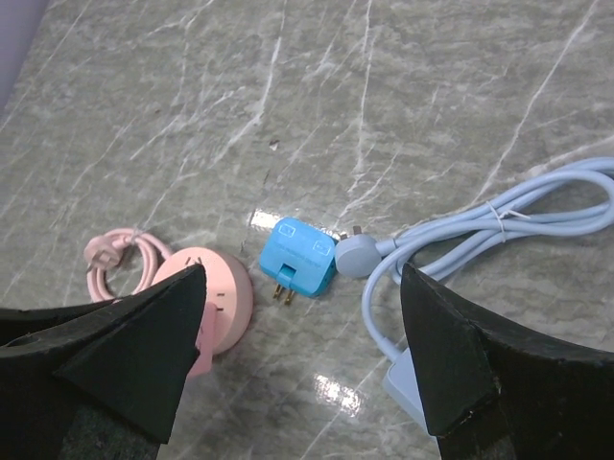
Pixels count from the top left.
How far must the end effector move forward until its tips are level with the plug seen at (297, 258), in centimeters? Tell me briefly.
Approx. 10.8 cm.

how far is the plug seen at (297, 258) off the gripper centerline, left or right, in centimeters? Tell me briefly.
Maybe 1.0 cm to the left.

